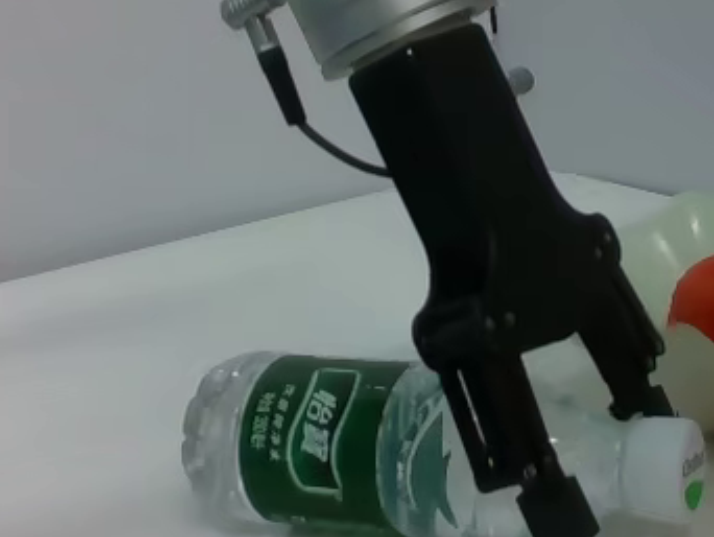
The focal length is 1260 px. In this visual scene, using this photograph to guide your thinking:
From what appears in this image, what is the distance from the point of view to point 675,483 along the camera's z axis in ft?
1.210

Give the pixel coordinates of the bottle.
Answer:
(330, 450)

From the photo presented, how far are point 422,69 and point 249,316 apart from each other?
1.260 ft

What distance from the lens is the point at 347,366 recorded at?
433mm

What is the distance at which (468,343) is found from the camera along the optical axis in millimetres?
340

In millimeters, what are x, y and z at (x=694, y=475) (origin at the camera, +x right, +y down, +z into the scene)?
(102, 63, 376)

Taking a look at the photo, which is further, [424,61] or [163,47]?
[163,47]

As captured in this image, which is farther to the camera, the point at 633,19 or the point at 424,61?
the point at 633,19

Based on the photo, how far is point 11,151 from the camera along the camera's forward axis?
2.858 ft

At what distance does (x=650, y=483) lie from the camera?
373mm

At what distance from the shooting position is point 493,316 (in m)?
0.338

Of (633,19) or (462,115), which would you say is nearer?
(462,115)

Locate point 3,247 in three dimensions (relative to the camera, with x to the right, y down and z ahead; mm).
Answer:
(-235, -14, 884)

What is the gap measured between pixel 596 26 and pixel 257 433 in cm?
50.8

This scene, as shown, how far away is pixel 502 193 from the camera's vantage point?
34.1cm

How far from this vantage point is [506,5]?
0.942 meters

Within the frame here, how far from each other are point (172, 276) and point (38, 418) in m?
0.218

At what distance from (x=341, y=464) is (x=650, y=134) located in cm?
47.7
